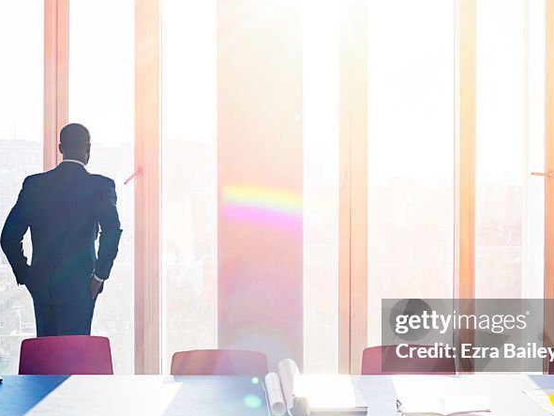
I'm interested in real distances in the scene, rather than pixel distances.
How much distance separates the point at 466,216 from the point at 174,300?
224 cm

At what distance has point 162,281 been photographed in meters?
4.95

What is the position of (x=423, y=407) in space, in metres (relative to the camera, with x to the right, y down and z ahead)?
(0.53, 0.72, 2.41)

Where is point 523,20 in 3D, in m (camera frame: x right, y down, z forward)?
(1.84, -1.39, 5.04)

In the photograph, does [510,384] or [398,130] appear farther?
[398,130]

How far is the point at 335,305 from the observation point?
4947mm

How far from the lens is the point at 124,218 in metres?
4.96

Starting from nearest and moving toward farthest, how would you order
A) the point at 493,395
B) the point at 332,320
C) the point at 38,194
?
the point at 493,395, the point at 38,194, the point at 332,320

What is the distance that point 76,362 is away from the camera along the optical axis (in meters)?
3.33

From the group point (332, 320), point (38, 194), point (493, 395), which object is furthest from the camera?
point (332, 320)

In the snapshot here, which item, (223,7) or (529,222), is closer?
(223,7)

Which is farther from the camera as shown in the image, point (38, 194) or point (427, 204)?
point (427, 204)

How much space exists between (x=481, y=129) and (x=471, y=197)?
0.52 metres

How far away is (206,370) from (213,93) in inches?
96.3

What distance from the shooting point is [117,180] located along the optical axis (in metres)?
4.97

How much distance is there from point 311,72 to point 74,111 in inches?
69.4

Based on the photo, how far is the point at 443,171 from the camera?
5.06 m

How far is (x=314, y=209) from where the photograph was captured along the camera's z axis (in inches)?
194

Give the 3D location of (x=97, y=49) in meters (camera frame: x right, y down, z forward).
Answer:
(-1.31, -1.15, 4.98)

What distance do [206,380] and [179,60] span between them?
9.31 feet

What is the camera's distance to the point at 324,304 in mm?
4929

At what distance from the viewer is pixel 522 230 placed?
505 centimetres

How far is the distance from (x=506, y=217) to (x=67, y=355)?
331 centimetres
